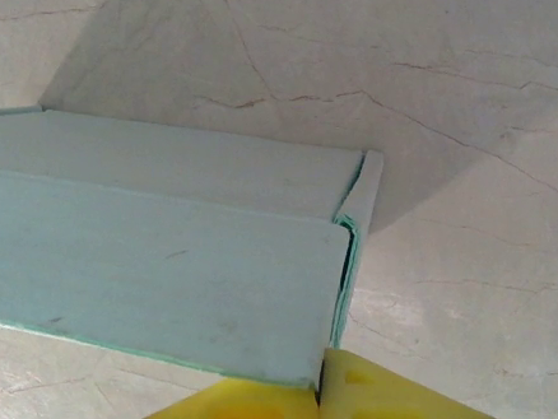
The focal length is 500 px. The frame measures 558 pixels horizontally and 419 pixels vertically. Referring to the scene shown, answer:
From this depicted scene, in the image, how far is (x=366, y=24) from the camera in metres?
0.18

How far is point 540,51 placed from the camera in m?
0.17

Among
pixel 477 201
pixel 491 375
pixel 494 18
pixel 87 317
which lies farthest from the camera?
pixel 491 375

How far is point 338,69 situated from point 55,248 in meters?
0.13

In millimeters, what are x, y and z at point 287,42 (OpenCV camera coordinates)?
(3, -65, 194)

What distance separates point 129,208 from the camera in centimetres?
11.2

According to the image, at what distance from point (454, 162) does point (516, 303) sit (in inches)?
2.58

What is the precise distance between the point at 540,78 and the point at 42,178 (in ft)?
0.55

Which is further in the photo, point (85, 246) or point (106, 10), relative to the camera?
point (106, 10)

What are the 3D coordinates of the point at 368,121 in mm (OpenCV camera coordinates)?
(36, -35, 195)

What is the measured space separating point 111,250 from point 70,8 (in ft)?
0.51

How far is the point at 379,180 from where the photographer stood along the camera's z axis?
201mm

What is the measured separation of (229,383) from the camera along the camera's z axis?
78 mm

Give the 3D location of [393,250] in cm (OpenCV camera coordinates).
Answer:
(4.8, 1.7, 20.8)

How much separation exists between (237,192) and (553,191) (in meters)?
0.13

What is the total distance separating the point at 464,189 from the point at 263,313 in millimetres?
135

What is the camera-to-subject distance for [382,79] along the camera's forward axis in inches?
7.45

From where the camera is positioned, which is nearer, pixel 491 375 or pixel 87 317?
pixel 87 317

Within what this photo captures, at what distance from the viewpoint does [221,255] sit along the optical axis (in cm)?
9.8

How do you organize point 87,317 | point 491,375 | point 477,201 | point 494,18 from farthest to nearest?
point 491,375, point 477,201, point 494,18, point 87,317

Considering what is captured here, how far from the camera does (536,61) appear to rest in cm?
17.5

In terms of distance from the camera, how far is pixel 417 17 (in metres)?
0.18

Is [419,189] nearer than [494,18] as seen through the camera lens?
No
